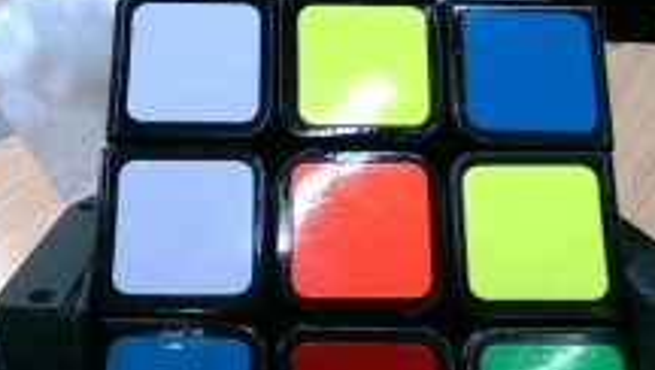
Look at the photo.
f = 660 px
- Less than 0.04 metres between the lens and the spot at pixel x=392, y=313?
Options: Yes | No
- No
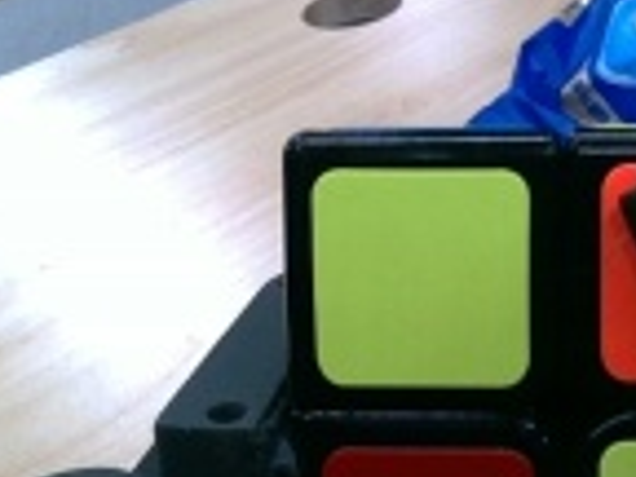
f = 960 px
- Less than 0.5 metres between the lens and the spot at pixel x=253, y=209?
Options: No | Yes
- Yes
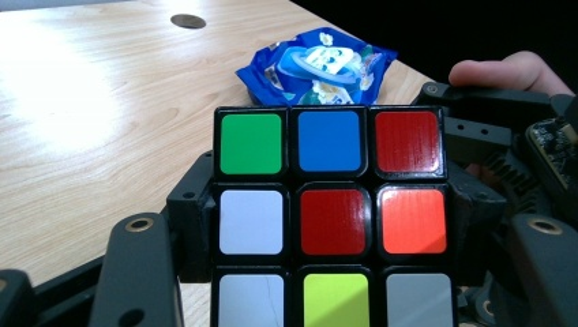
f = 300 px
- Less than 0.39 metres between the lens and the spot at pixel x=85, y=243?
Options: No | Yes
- Yes
